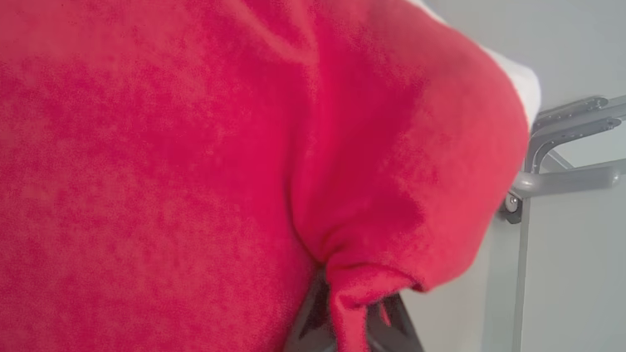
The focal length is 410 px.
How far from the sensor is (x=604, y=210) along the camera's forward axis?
66.1 centimetres

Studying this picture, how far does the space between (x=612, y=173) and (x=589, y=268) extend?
0.174m

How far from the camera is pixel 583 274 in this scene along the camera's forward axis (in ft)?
2.088

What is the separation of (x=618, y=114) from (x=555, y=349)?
44.5 cm

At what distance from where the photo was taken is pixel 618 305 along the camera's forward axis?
572 mm

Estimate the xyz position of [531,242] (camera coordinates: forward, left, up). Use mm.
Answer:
(732, -409, -123)

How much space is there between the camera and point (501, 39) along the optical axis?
2.213 feet

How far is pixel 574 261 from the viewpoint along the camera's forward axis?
657mm

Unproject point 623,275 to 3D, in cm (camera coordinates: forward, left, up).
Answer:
(58.7, -48.6, -15.1)

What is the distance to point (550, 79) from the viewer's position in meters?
0.716

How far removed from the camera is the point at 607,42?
2.028ft

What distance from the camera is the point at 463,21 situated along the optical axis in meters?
0.666

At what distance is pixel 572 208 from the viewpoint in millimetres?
704

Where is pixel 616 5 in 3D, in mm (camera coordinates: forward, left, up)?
(561, -415, 235)

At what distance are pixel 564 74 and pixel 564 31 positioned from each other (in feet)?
0.326
